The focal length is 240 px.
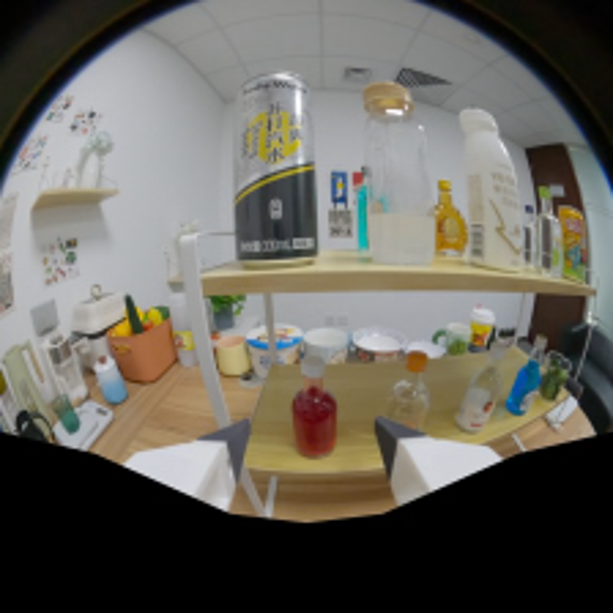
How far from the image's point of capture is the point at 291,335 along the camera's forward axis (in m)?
0.597

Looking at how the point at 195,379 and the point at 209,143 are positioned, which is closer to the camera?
the point at 195,379

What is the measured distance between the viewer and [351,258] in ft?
0.604

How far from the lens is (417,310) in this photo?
78.93 inches

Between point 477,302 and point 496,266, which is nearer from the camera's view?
point 496,266

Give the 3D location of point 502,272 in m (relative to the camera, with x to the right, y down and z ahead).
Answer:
(0.142, -0.026, 0.128)

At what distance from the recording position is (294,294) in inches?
79.27

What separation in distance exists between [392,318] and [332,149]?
5.124 feet

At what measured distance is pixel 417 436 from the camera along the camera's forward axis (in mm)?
90

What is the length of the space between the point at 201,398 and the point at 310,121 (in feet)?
1.878

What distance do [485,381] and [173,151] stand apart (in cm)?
164.3

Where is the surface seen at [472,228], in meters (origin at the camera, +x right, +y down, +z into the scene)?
(0.134, -0.065, 0.152)

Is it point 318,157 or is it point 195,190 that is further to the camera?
point 318,157

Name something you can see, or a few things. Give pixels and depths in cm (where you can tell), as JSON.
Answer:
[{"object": "white bottle", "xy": [491, 184], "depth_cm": 11.7}, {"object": "orange cap", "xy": [417, 362], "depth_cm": 17.0}, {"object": "orange pot", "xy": [143, 348], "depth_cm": 50.4}, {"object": "wooden lid", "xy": [387, 97]}]

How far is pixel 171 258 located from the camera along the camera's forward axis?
1.192 meters

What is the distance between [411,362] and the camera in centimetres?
17.2

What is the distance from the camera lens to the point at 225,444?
91 millimetres

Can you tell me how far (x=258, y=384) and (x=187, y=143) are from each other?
1.564 metres
